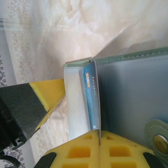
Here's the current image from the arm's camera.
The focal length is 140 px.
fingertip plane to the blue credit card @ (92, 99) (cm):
2.5
